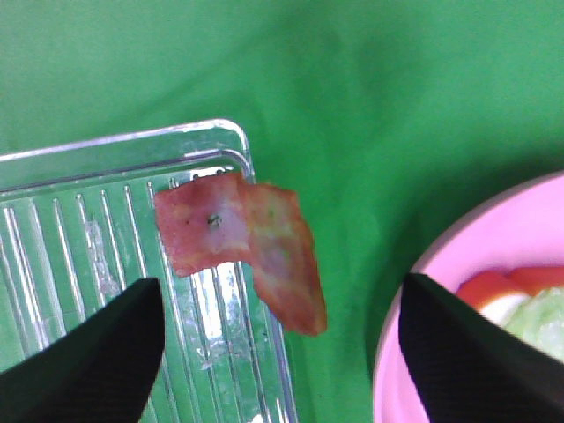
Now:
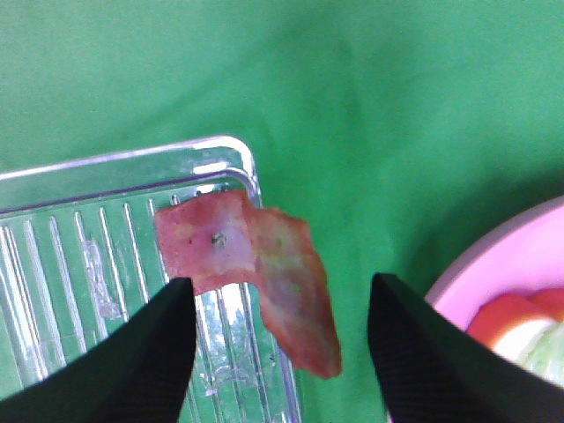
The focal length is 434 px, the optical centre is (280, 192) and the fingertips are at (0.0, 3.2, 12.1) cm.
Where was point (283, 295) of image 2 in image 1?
[274, 263]
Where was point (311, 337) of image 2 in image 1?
[299, 298]
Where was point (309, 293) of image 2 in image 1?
[298, 257]
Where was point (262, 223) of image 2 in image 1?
[255, 197]
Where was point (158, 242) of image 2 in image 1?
[157, 223]
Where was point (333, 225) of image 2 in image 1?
[322, 207]
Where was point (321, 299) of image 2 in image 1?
[308, 261]
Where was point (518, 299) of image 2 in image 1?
[496, 277]
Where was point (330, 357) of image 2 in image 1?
[316, 314]
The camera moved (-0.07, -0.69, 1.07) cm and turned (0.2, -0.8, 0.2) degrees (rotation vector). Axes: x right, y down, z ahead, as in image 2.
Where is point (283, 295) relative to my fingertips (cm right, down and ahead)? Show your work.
In image 1: (274, 263)
Lens distortion: small
Corrected for the turn = (274, 263) rotated by (-0.2, 0.8, -0.2) degrees = (280, 265)
Disparity in y = 265 - 295 = -30 px
Pixels from centre = 265 - 192 = 73 px
Depth = (focal length · move down - pixels from centre · move ahead) / disparity = (434 · (-0.69) - 73 · 1.07) / (-30) = (-299.46 - 78.11) / (-30) = -377.57 / (-30) = 12.6 cm
Right of the camera = (x - centre x) · depth / focal length = (283 - 280) · 12.6 / 434 = 0.1 cm
Down from the camera = (y - centre y) · depth / focal length = (295 - 192) · 12.6 / 434 = 3.0 cm
Offset = (right, down, depth) - fingertips = (0.1, 3.0, 12.6) - (0.0, 3.2, 12.1) = (0.1, -0.2, 0.5) cm
Would closing now pinch that exact spot? maybe
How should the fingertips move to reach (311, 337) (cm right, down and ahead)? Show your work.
In image 1: (299, 298)
Lens distortion: small
Corrected for the turn = (299, 298) rotated by (-0.2, 0.8, -0.2) degrees = (305, 300)
Disparity in y = 300 - 337 = -37 px
Pixels from centre = 300 - 192 = 108 px
Depth = (focal length · move down - pixels from centre · move ahead) / disparity = (434 · (-0.69) - 108 · 1.07) / (-37) = (-299.46 - 115.56) / (-37) = -415.02 / (-37) = 11.2 cm
Right of the camera = (x - centre x) · depth / focal length = (311 - 280) · 11.2 / 434 = 0.8 cm
Down from the camera = (y - centre y) · depth / focal length = (337 - 192) · 11.2 / 434 = 3.7 cm
Offset = (right, down, depth) - fingertips = (0.8, 3.7, 11.2) - (0.0, 3.2, 12.1) = (0.8, 0.5, -0.9) cm
Would closing now pinch that exact spot? yes
